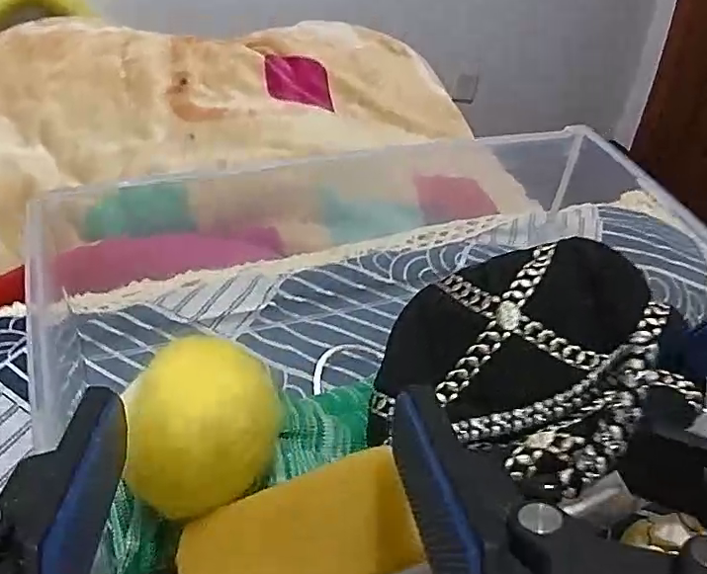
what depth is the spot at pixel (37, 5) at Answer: 116.4 cm
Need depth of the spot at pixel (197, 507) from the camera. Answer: 14.2 cm
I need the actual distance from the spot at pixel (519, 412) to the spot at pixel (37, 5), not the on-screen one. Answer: 143.7 cm
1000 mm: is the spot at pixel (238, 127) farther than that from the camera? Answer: No
